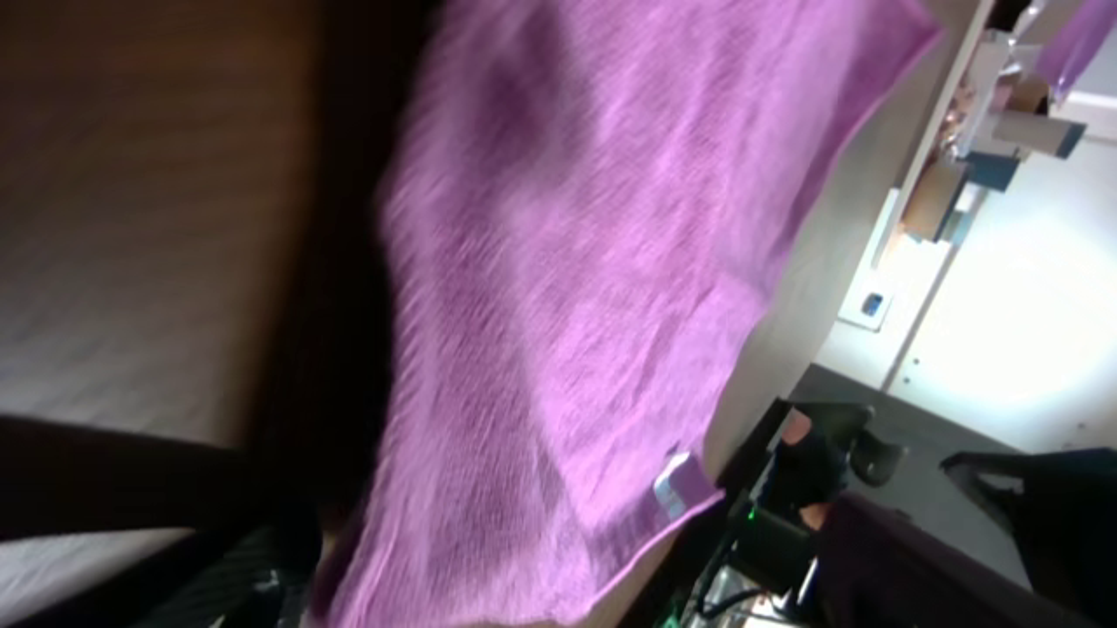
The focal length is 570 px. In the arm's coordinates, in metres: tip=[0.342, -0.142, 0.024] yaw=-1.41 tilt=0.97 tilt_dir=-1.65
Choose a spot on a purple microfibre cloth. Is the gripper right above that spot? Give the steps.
Purple microfibre cloth: pixel (634, 124)
Where the gripper would land: (428, 432)
Gap right in the image: about 0.075 m
Gap up in the image: about 0.038 m
Image right, in the arm's axes = (cos(yaw), sin(yaw)) = (cos(-1.41), sin(-1.41)) = (0.160, -0.987)
Image up, in the arm's axes = (-sin(yaw), cos(yaw)) = (0.987, 0.160)
Move = gap right * image right + gap up * image up = 0.075 * (0.160, -0.987) + 0.038 * (0.987, 0.160) = (0.050, -0.068) m
New position = tip + move = (0.342, -0.142) + (0.050, -0.068) = (0.392, -0.210) m
Length of the move = sqrt(0.050^2 + (-0.068)^2) = 0.084 m
Lined up (within 0.02 m)? 0.084 >= 0.02, so no
